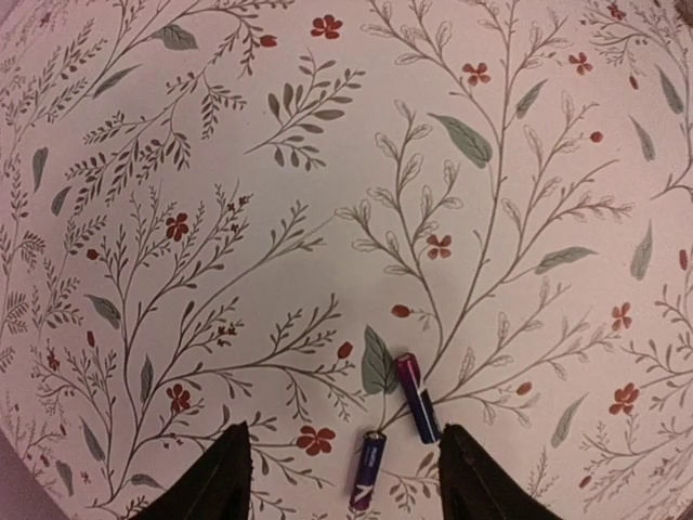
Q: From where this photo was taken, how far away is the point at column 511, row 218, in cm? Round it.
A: About 16 cm
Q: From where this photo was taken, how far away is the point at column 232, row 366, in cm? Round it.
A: About 17 cm
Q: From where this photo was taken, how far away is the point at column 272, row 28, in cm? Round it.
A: About 17 cm
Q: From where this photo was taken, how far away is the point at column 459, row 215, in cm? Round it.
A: About 16 cm
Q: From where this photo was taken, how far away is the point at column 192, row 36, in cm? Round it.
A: About 18 cm
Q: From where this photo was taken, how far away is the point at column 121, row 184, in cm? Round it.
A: About 18 cm
